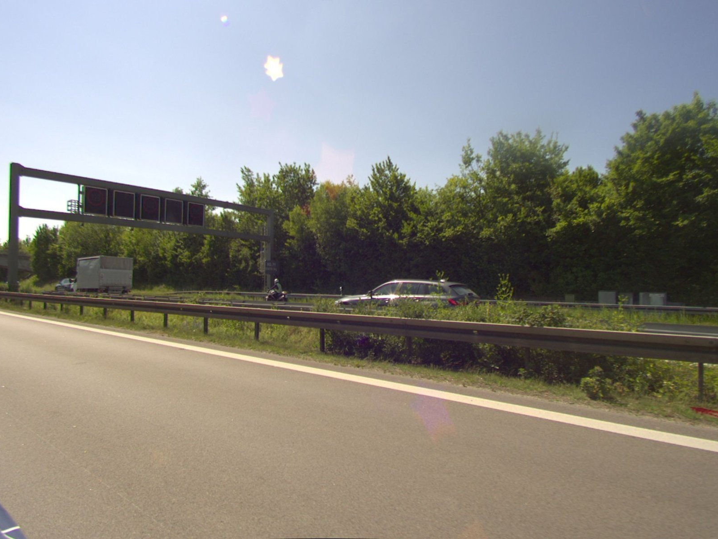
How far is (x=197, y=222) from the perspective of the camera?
116 ft

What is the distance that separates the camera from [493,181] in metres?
32.8

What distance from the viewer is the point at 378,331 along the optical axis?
787cm

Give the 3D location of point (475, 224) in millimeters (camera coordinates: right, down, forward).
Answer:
(7604, -2896, 30171)

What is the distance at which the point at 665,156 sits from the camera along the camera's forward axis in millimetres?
25332

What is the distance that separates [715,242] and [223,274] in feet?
135

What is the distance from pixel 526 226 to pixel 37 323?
2585 centimetres

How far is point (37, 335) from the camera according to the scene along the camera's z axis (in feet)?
38.1

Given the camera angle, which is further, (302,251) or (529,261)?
(302,251)

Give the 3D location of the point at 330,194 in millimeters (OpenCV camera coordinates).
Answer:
(-2553, -6343, 39027)

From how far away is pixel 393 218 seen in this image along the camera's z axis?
34.7 m

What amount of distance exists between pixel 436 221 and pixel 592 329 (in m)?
26.6

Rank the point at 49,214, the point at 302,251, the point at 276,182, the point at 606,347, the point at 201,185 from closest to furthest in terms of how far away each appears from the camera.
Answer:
the point at 606,347 → the point at 49,214 → the point at 302,251 → the point at 276,182 → the point at 201,185

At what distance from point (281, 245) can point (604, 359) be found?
39.9 metres

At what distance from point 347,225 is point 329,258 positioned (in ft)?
10.5

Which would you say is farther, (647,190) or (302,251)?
(302,251)

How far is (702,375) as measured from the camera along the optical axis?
6.14 metres

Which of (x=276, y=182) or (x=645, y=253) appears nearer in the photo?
(x=645, y=253)

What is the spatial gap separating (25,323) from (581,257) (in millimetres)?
27413

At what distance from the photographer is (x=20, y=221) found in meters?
25.8

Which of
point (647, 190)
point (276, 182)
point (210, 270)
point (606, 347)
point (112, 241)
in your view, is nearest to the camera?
point (606, 347)

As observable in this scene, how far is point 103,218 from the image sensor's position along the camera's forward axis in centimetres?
2956

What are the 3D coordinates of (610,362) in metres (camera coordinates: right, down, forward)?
(3.36, 1.21, 6.25)
